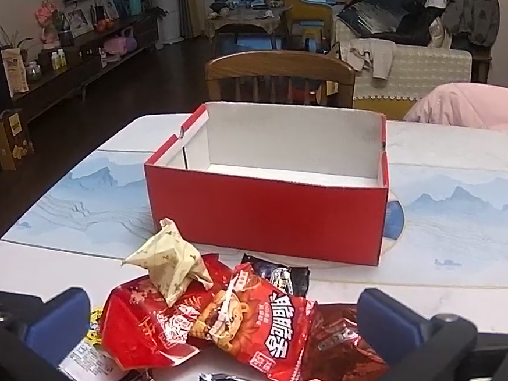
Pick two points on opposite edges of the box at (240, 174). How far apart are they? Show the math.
Actual size ≈ 27.8 cm
Endpoints: (145, 164), (388, 190)
Size in pixels = sqrt((388 - 145)^2 + (190 - 164)^2) = 244 px
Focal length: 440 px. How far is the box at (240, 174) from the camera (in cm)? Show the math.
Distance = focal length * actual size / size in pixels = 440 * 27.8 / 244 = 50.1 cm
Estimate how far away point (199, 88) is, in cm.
354.8
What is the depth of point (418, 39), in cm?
206.1
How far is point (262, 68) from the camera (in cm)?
129.0
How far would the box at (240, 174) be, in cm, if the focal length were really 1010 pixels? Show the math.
Distance = focal length * actual size / size in pixels = 1010 * 27.8 / 244 = 115.1 cm
